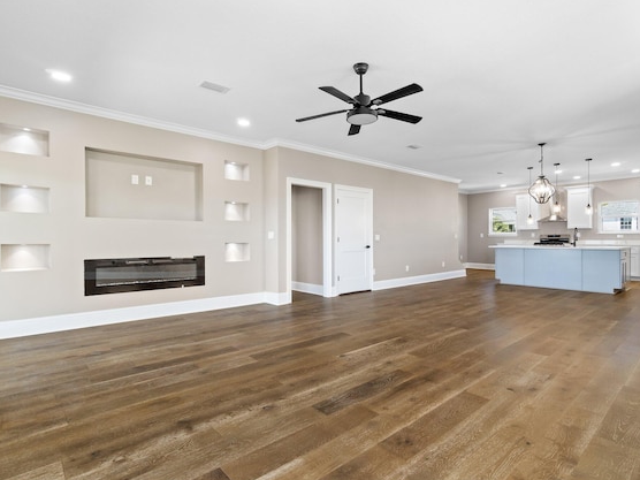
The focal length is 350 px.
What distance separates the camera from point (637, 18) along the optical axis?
2.54 m

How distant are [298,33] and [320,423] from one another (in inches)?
113

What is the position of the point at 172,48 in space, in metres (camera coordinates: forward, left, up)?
(3.10, 1.29, 1.68)

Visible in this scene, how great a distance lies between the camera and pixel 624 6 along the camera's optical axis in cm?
240

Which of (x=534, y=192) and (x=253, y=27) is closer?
(x=253, y=27)

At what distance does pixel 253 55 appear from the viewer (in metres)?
3.19

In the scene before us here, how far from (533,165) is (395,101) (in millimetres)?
5100

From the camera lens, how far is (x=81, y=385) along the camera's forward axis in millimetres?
2688

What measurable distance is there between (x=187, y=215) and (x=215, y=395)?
363 centimetres

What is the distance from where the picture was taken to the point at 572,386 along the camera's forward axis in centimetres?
249

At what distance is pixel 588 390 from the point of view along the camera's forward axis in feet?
7.91

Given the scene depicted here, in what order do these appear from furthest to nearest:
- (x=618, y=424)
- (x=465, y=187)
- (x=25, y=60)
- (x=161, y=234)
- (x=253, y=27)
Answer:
(x=465, y=187) > (x=161, y=234) > (x=25, y=60) > (x=253, y=27) > (x=618, y=424)

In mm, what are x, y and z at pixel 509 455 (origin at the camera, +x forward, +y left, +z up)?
(1704, -954, -1082)

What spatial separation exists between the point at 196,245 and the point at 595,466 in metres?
5.02

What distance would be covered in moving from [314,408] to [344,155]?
209 inches

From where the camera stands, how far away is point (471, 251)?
11868 mm

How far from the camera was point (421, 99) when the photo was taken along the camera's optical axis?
411 centimetres

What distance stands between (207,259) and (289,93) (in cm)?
285

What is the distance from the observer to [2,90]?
13.0 ft

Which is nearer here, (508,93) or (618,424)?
(618,424)

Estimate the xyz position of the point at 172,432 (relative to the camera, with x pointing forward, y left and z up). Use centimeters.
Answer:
(200, 84, -110)

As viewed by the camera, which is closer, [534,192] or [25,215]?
[25,215]

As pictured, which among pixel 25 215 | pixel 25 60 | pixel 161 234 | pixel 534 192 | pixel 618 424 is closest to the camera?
pixel 618 424
